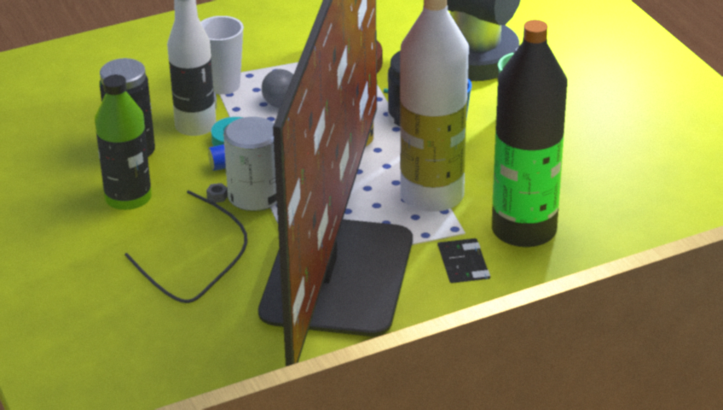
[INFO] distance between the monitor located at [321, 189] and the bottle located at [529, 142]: 0.3 meters.
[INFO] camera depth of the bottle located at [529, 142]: 2.1 meters.
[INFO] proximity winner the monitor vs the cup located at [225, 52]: The monitor.
